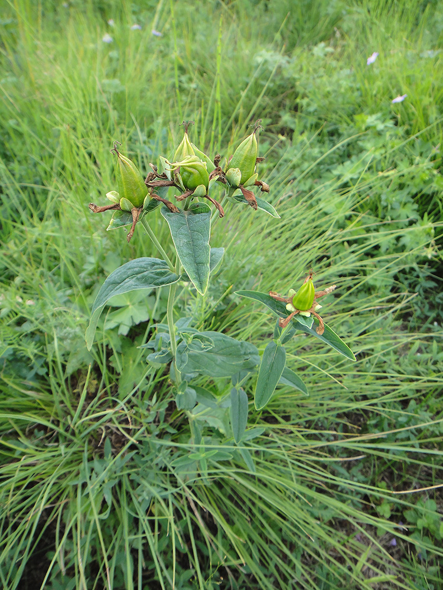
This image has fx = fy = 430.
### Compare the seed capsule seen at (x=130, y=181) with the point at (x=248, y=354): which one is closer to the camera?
The seed capsule seen at (x=130, y=181)

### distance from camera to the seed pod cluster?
16.2 centimeters

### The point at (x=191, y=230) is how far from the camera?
16.2 centimeters

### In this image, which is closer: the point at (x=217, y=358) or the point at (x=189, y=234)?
The point at (x=189, y=234)

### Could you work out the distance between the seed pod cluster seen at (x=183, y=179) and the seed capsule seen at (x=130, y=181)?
2.0 centimeters

